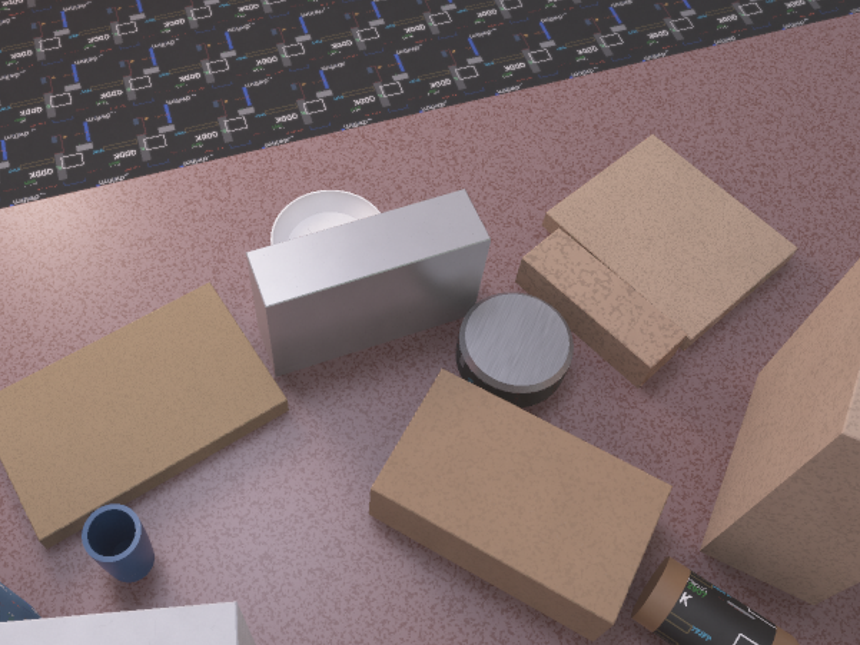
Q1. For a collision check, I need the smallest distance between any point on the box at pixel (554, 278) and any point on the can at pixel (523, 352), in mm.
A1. 12

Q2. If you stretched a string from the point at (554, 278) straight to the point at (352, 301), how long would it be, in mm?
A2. 168

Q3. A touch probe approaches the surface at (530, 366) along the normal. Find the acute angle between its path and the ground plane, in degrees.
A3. 90

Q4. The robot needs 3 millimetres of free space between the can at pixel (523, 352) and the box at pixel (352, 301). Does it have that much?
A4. Yes

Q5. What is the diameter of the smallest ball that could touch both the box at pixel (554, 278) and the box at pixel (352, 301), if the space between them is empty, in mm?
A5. 44

